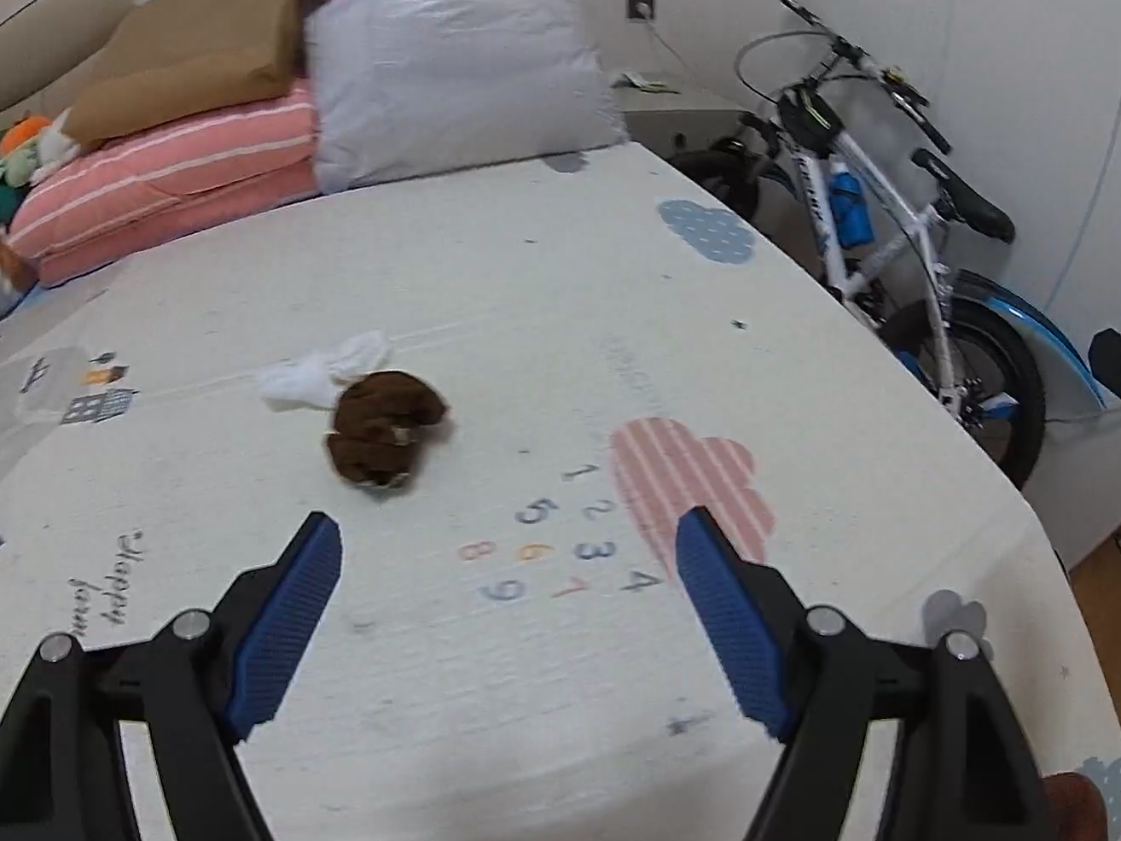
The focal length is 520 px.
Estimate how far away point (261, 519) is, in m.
0.356
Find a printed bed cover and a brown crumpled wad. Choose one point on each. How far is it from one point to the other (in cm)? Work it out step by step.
Printed bed cover: pixel (676, 358), depth: about 45.3 cm
Brown crumpled wad: pixel (386, 439), depth: about 34.8 cm
Gap in the image plane: about 24.1 cm
Depth gap = 45.3 - 34.8 = 10.5 cm
Total distance = sqrt(gap in the image plane^2 + depth gap^2) = sqrt(24.1^2 + 10.5^2) = 26.3 cm
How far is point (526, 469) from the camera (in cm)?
38.3
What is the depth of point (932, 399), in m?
0.378
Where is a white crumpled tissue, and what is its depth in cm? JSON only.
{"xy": [326, 379], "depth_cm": 42.2}
